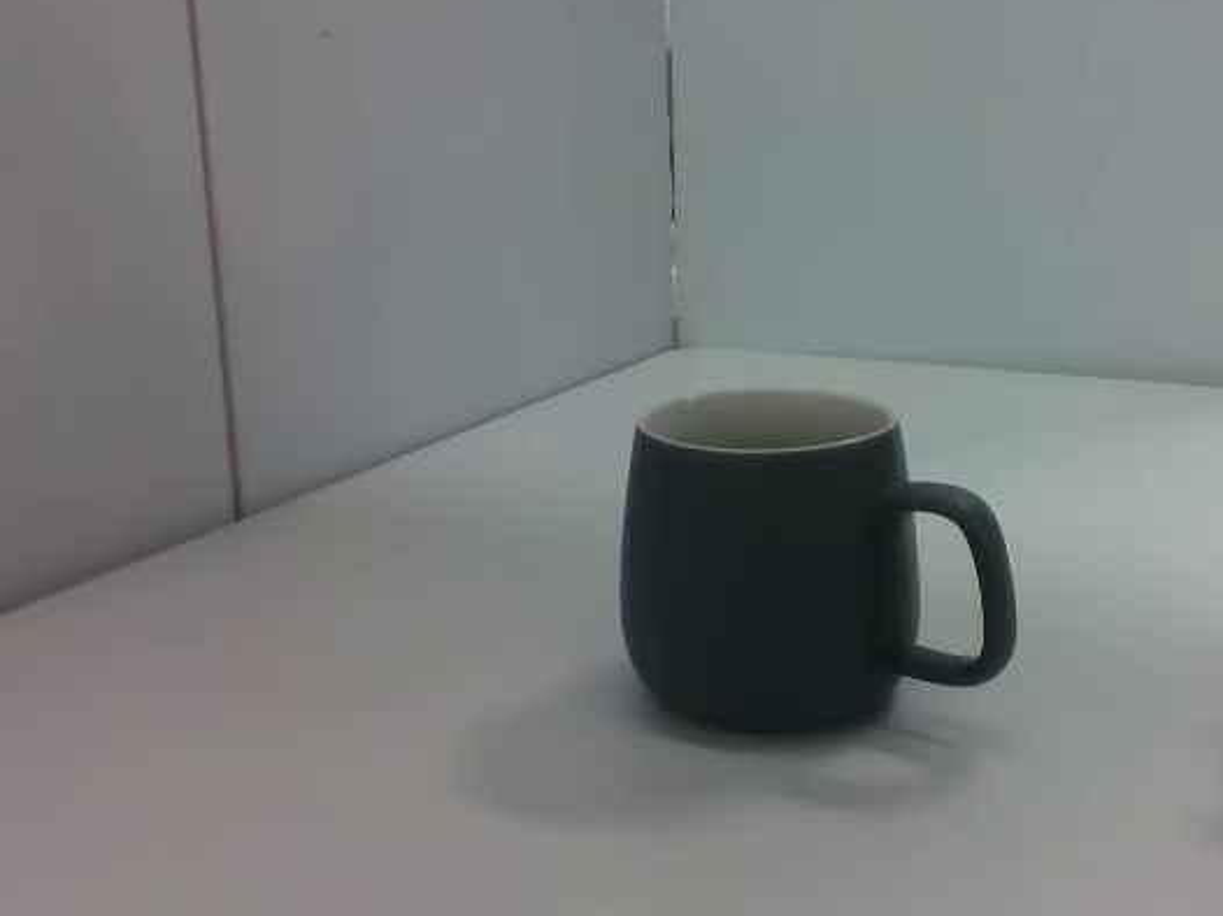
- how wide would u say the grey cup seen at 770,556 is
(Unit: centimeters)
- 11.0 cm
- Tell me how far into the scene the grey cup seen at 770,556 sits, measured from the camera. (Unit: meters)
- Roughly 0.382 m.
